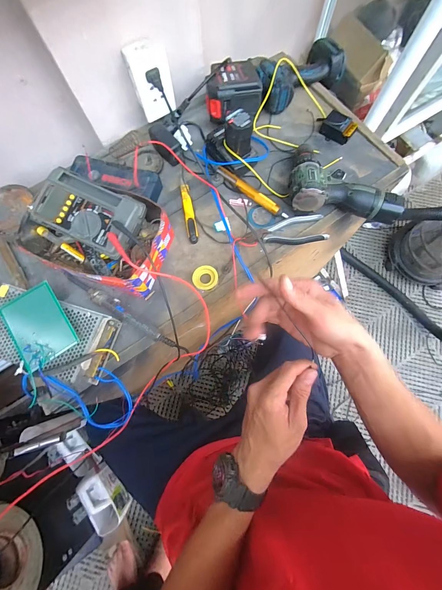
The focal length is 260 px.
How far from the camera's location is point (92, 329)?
418mm

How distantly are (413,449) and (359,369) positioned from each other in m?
0.116

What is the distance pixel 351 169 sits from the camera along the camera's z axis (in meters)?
0.544

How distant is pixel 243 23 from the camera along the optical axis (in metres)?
0.644

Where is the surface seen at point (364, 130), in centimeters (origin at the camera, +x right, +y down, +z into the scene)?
(30.8, -35.2, 56.2)

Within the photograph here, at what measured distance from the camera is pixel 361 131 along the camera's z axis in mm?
561

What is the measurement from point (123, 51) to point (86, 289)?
1.430 ft

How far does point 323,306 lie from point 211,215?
1.053 feet

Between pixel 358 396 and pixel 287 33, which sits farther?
pixel 287 33

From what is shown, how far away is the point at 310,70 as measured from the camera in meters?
0.582

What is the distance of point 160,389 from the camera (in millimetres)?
1081

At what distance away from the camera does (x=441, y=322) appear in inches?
44.46

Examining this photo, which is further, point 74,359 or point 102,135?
point 102,135

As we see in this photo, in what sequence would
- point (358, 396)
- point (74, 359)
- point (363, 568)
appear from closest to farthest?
point (363, 568)
point (358, 396)
point (74, 359)

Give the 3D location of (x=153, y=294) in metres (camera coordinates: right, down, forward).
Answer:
(-0.126, 0.000, 0.486)

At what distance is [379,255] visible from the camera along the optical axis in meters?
1.209

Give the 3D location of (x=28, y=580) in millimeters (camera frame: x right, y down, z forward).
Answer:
(-333, 495, 454)

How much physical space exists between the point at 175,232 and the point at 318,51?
52.3 centimetres

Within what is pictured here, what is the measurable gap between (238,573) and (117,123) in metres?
0.800

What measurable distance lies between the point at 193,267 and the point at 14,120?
479 millimetres

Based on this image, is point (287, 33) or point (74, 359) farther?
point (287, 33)

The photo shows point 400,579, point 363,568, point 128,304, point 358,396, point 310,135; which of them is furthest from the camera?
point 310,135

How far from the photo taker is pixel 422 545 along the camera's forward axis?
0.212m
